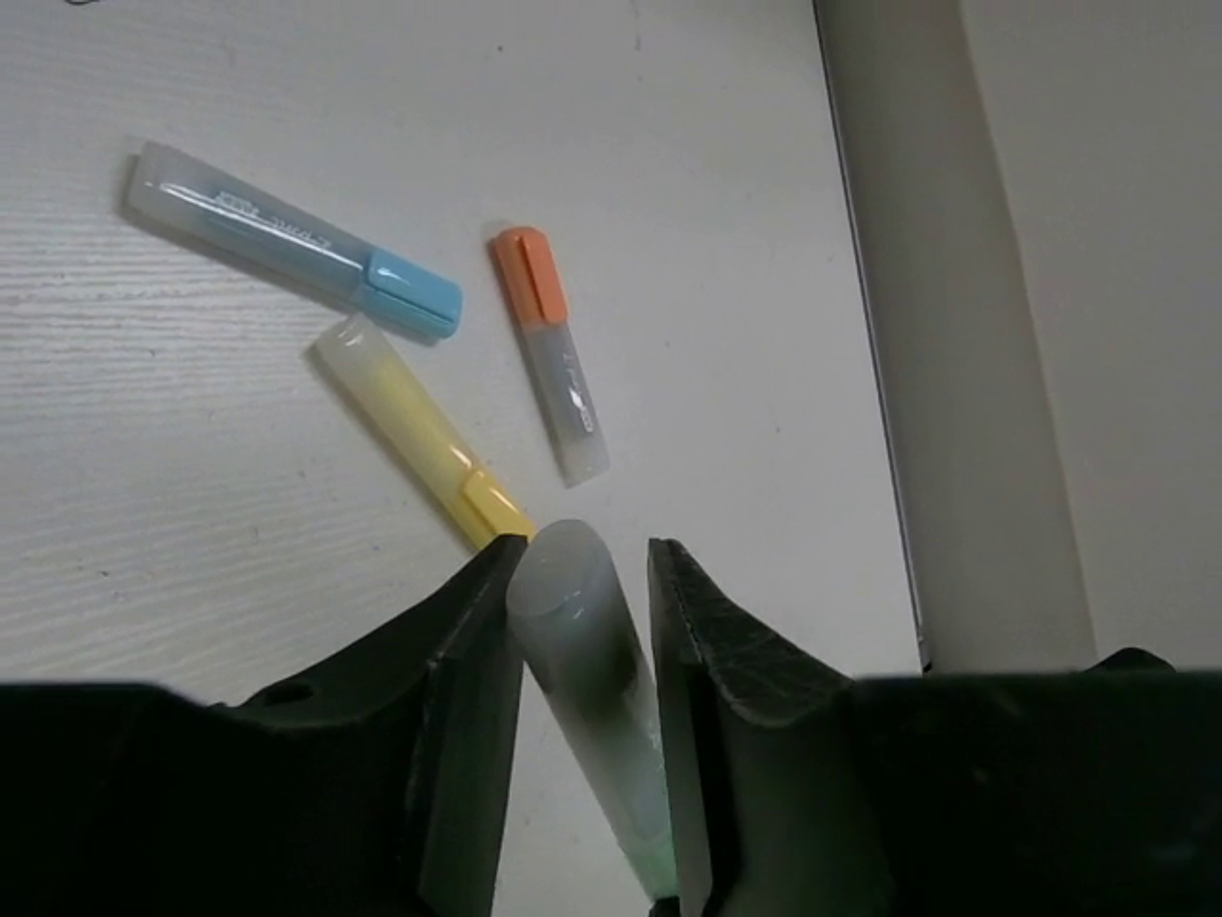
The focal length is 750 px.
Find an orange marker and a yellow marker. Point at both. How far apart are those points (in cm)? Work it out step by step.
Orange marker: pixel (550, 354), depth ≈ 33.5 cm
Yellow marker: pixel (421, 430), depth ≈ 28.2 cm
Difference in the image plane ≈ 5.8 cm
Depth difference = 33.5 - 28.2 = 5.3 cm
Straight-line distance = √(difference in the image plane² + depth difference²) = √(5.8² + 5.3²) = 7.9 cm
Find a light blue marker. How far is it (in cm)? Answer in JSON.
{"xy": [287, 239], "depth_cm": 24.8}
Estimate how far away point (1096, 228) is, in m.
0.56
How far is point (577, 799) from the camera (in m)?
0.34
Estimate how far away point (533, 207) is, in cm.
35.2
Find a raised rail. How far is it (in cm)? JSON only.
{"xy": [936, 383], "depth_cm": 67.5}
